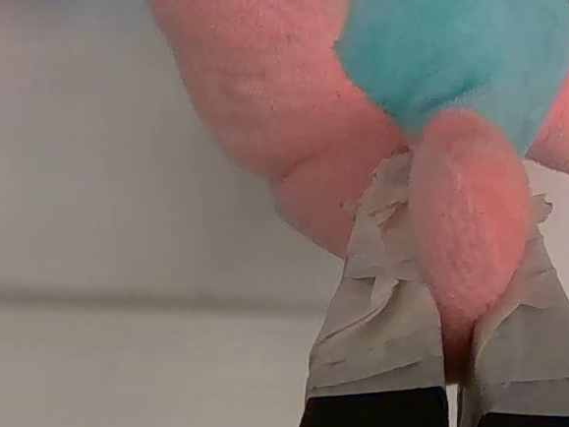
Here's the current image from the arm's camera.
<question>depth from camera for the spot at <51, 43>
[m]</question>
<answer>0.264 m</answer>
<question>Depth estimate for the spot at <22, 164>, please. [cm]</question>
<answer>23.7 cm</answer>
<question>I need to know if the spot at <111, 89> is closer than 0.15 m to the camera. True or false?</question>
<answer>False</answer>
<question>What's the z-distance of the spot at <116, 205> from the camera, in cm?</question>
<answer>23.5 cm</answer>
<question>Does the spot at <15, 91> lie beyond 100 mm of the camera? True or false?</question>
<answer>True</answer>
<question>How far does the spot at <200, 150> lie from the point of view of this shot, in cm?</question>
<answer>25.0 cm</answer>
